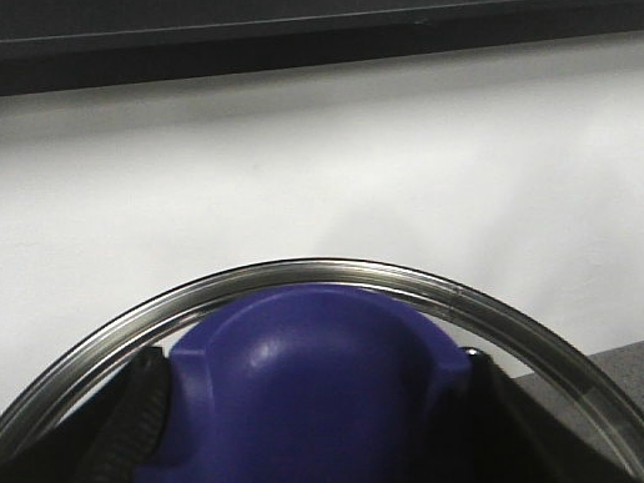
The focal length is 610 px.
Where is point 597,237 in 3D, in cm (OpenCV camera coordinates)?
(20.9, -0.3, 47.3)

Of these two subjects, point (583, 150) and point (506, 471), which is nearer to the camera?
point (506, 471)

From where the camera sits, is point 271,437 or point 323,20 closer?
point 271,437

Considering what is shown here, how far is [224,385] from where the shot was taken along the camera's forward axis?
0.351 ft

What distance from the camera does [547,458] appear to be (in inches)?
3.36

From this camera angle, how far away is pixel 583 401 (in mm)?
174

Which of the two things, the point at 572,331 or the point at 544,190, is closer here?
the point at 544,190

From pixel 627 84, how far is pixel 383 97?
6.85 inches

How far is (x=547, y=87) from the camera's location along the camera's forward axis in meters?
0.388

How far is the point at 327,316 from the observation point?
0.388 feet

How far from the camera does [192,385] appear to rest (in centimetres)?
10.4

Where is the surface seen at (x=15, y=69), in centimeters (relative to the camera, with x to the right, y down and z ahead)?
(-12.1, -6.8, 24.2)

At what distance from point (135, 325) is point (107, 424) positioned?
0.269 ft

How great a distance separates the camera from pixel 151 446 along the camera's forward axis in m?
0.101

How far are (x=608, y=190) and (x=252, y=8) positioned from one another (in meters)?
0.315

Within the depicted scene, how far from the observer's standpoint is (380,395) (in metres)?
0.111

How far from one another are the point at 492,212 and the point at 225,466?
35.6 cm

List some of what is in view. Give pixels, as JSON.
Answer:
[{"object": "glass lid", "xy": [327, 276]}]
